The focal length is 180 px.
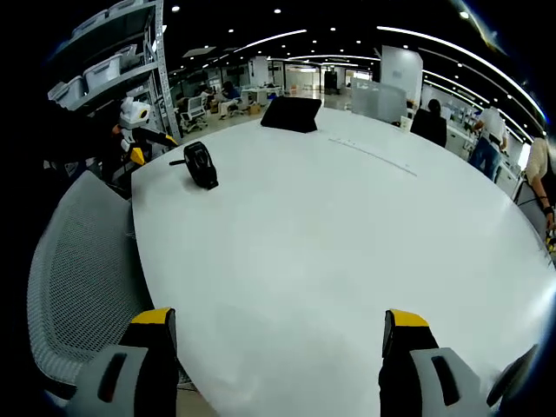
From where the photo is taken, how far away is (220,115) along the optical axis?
3.797 metres

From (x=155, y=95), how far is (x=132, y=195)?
1.331 metres

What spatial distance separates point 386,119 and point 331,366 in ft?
4.420

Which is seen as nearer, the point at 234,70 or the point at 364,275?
the point at 364,275

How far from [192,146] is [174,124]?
0.895 meters

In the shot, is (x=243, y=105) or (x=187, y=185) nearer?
(x=187, y=185)

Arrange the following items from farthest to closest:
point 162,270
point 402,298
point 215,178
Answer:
point 215,178
point 162,270
point 402,298

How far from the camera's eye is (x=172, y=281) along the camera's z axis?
0.201 m

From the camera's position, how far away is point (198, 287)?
197 millimetres

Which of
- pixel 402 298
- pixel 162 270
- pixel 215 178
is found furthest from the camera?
pixel 215 178

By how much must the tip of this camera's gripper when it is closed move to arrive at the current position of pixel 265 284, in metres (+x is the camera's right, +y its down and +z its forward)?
(-0.021, 0.011, 0.073)

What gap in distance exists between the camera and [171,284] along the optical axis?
198mm

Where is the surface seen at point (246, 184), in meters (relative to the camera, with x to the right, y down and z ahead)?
(-0.065, -0.068, 0.346)

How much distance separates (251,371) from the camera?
0.128 meters

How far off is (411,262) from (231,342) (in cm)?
24.2

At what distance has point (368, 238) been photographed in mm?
236

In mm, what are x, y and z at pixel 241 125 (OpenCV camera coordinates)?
(-162, -391, 677)

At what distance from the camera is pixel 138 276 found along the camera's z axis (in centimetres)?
23.3

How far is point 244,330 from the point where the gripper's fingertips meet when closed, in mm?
73

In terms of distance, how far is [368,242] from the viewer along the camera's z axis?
9.05 inches

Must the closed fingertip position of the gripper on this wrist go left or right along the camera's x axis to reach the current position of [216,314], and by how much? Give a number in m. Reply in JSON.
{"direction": "left", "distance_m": 0.073}

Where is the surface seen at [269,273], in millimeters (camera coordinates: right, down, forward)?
(-12, 62, 209)

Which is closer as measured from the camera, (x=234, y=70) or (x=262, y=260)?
(x=262, y=260)

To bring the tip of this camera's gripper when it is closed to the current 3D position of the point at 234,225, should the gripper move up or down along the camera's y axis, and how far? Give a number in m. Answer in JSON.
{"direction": "up", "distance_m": 0.053}

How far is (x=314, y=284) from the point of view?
0.640 ft

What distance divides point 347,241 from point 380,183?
0.593 ft

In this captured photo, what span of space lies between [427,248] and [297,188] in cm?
24.5
